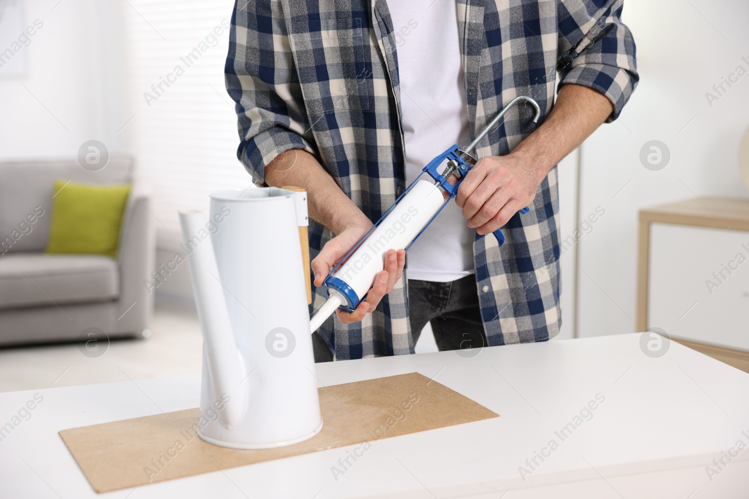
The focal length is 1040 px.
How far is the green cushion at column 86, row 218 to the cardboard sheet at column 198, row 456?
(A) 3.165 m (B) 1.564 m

A

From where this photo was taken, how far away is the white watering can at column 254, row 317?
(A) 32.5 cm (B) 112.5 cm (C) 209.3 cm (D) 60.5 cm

B

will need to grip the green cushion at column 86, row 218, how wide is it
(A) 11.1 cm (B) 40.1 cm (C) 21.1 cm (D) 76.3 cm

B

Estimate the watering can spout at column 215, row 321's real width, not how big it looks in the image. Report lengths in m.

0.031 m

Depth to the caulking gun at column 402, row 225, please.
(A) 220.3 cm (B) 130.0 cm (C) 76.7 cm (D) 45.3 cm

B

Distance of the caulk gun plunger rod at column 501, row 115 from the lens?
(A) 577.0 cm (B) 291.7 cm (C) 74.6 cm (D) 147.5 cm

D

